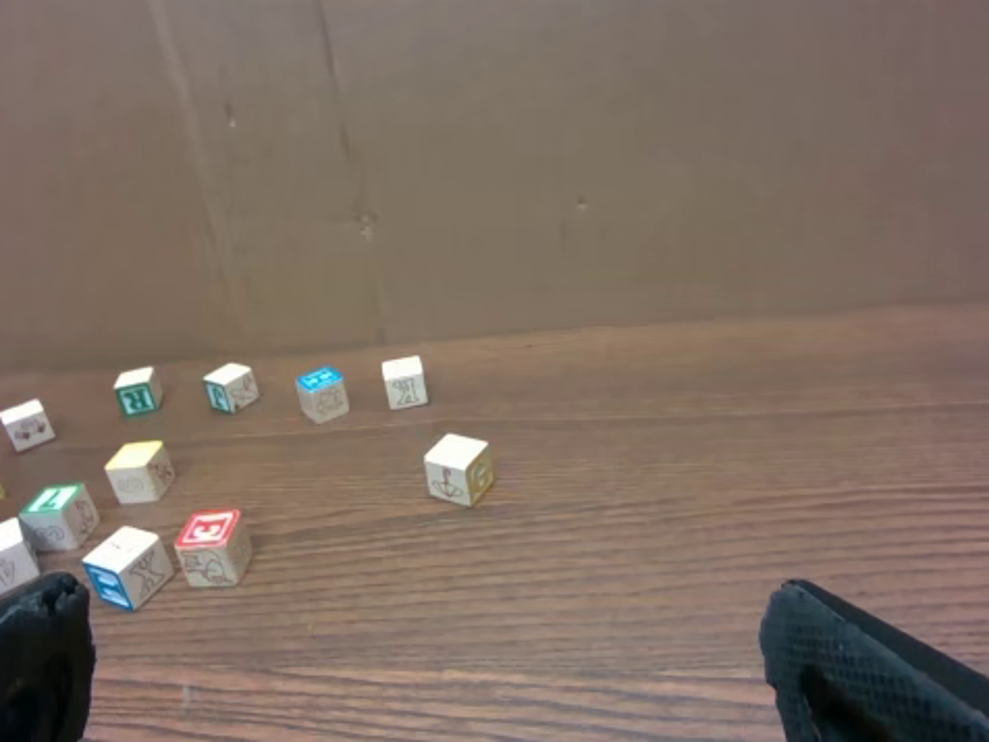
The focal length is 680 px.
Which side border of the image, left or right, has less space between it and the green-bordered white cube seen at x=59, y=516?
left

If a person has spotted the green-bordered white cube seen at x=59, y=516, is looking rightward in the picture the right advice for finding the red-faced cube seen at x=215, y=537?
yes

To drag the red-faced cube seen at x=215, y=537 toward the middle of the image, which side of it do you hold, left or right?
right

